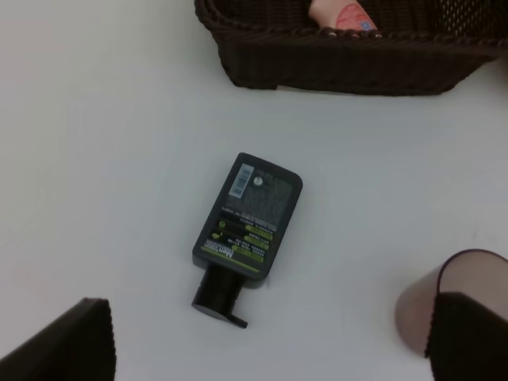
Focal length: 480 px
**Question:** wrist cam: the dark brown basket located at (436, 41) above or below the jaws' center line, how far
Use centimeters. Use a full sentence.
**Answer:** For the arm to point straight at the dark brown basket located at (436, 41), its up/down shift in the gripper's own frame is 3.3cm up.

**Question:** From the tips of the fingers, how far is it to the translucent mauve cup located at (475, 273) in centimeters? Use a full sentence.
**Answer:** The translucent mauve cup located at (475, 273) is located 28.3cm from the end effector's fingertips.

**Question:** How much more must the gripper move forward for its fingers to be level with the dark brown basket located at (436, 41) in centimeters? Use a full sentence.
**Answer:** In the pointing direction, the distance still to close between the jaws and the dark brown basket located at (436, 41) is 32.4cm.

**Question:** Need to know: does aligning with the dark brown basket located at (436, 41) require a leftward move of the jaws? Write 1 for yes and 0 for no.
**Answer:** 0

